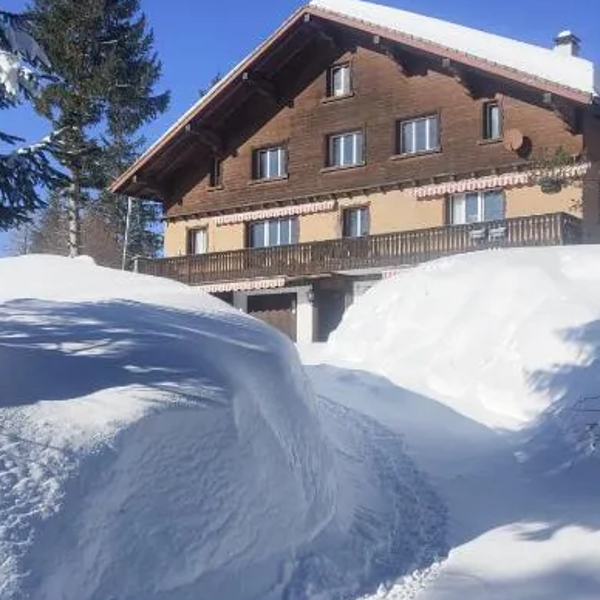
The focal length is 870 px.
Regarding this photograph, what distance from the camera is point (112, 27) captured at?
30.7m

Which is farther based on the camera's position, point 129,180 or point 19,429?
point 129,180

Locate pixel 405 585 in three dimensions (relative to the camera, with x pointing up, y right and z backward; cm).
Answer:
(-205, 76, -618)

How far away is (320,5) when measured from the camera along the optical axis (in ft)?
86.8

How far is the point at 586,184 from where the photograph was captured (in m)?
22.3

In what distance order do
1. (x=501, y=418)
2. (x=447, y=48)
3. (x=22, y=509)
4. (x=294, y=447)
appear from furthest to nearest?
(x=447, y=48) > (x=501, y=418) > (x=294, y=447) > (x=22, y=509)

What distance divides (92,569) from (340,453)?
444 cm

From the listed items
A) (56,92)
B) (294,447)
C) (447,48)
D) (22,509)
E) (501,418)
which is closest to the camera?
(22,509)

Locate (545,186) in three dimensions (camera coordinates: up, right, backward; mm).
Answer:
(2979, 6425, -22579)

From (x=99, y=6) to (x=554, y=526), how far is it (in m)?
27.4

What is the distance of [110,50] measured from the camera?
97.7ft

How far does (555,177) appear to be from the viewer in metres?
22.4

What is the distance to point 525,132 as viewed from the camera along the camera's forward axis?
76.5 ft

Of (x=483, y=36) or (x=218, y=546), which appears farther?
(x=483, y=36)

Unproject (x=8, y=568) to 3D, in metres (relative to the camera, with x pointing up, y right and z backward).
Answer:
(-1.47, -1.60, -4.77)

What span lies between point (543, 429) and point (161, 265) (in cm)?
1953

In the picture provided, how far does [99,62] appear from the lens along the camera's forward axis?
1183 inches

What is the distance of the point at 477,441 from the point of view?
1067 cm

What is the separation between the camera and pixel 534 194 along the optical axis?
23064 millimetres

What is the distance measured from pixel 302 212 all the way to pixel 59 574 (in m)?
23.3

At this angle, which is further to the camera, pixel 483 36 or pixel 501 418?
pixel 483 36

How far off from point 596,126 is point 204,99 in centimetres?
1211

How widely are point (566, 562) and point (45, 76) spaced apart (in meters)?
5.45
